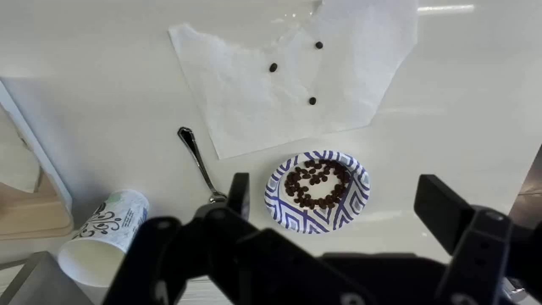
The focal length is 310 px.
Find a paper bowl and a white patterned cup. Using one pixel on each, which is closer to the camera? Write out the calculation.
Paper bowl: at (302, 219), depth ≈ 47.8 cm
White patterned cup: at (91, 254), depth ≈ 40.2 cm
Depths: 40.2 < 47.8
Closer to the camera: white patterned cup
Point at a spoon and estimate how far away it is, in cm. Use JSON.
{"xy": [185, 134], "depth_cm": 41.6}
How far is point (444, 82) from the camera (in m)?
0.393
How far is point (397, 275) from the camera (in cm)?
8.7
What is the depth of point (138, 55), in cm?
36.1
